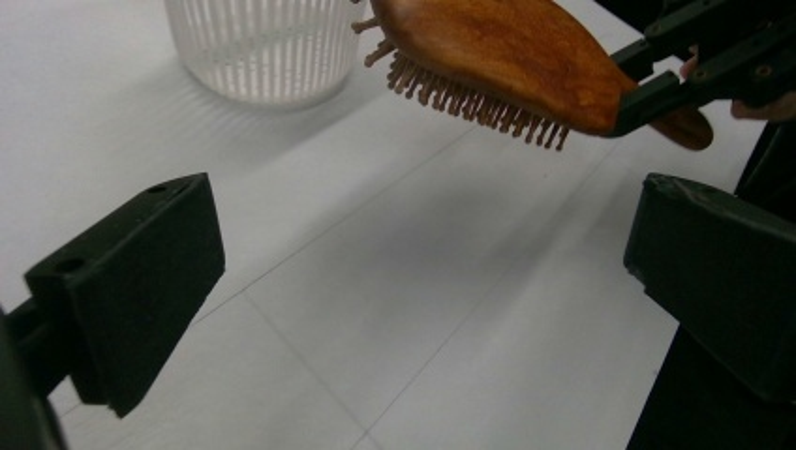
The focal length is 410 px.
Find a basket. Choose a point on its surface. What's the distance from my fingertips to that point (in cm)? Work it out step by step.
Where the fingertips would meet: at (416, 207), depth ≈ 10.8 cm
Basket: at (256, 45), depth ≈ 23.2 cm
Forward = object depth − fingertip depth = 23.2 − 10.8 = 12.4 cm
Right of the fingertips ≈ -8.6 cm
Down from the fingertips ≈ -9.8 cm
Straight-line distance = √(forward² + right² + down²) = √(12.4² + (-8.6)² + (-9.8)²) = 18.0 cm
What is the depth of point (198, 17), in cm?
22.5
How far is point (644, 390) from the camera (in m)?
0.242
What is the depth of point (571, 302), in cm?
26.1
